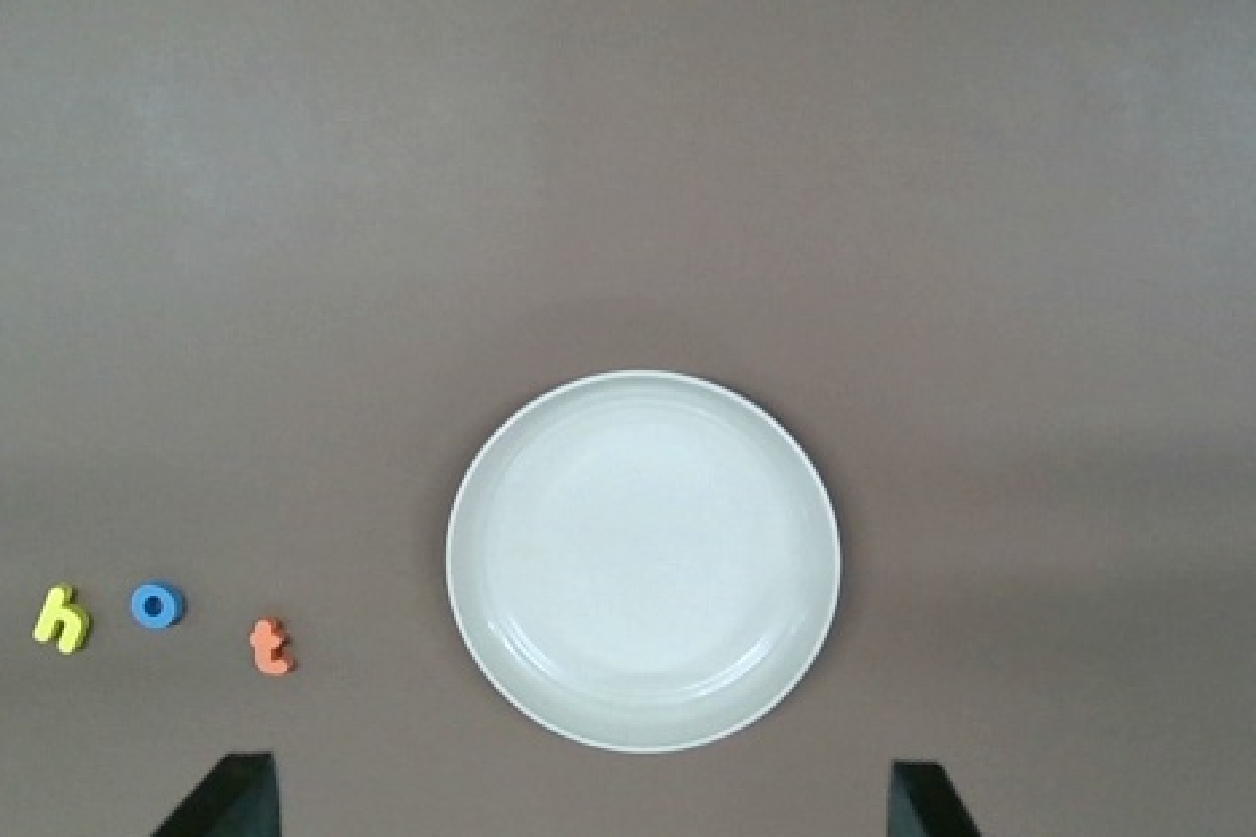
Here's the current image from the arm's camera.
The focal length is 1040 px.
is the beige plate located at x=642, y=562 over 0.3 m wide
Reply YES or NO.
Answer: NO
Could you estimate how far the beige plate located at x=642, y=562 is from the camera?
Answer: 541 mm
